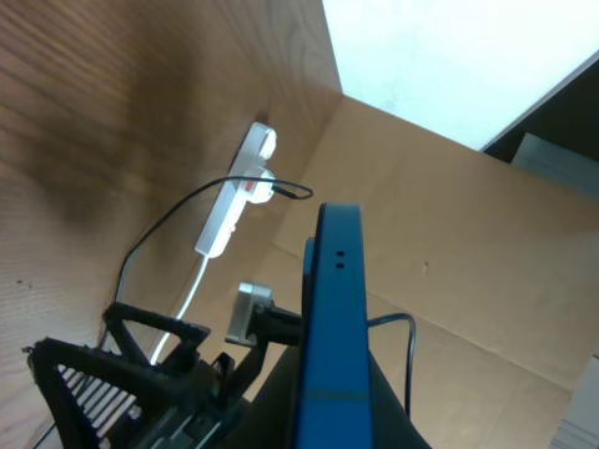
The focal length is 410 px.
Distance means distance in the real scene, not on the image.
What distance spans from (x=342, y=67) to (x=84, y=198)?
63.8 centimetres

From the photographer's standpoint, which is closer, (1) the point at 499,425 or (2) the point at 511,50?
(2) the point at 511,50

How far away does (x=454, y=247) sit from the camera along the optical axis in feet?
2.98

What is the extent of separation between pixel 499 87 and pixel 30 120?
603mm

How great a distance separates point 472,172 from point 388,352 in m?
0.46

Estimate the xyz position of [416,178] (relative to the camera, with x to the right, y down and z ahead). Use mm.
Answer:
(276, -107, 936)

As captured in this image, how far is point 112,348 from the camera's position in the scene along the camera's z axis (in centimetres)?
49.1

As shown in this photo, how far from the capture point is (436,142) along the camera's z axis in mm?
930

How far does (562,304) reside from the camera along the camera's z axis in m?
0.84

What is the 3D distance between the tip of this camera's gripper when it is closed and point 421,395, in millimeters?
925

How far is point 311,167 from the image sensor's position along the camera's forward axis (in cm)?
99.7

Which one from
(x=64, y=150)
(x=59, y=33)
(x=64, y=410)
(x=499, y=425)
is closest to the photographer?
(x=64, y=410)

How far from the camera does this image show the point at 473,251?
35.29 inches

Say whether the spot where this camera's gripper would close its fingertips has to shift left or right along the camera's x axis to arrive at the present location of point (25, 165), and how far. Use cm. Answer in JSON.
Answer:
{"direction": "left", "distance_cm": 18.6}

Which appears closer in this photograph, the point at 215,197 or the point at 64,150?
the point at 64,150

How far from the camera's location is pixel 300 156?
89.7cm

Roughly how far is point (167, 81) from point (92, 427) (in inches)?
10.99

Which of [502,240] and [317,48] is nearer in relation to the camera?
[317,48]

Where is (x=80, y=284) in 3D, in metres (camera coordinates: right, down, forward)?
(-0.202, 0.056, 0.390)

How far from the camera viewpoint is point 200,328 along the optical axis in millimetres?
333

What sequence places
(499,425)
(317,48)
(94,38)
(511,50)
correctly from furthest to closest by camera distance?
(499,425)
(317,48)
(511,50)
(94,38)

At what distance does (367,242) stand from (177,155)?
599 millimetres

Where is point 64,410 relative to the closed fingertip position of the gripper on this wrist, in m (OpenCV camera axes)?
(-0.127, 0.062, 0.121)

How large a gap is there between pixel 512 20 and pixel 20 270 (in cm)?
54.3

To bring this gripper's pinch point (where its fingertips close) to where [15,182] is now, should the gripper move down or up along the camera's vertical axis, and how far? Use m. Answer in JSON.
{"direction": "up", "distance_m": 0.061}

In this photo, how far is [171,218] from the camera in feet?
1.63

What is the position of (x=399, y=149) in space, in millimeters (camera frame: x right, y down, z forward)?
(240, -180, 949)
